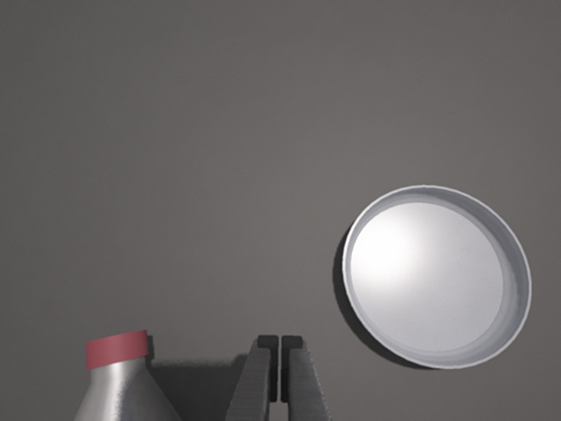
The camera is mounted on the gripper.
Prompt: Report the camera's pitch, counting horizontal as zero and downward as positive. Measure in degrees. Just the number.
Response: 73

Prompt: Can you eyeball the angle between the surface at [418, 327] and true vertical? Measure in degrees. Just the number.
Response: 90

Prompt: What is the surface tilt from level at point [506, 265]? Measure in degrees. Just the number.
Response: 56

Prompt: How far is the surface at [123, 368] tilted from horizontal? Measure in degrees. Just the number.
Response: 39

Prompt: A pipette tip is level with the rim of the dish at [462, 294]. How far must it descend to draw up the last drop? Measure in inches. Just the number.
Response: 0.6

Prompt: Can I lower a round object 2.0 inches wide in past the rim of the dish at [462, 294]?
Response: Yes

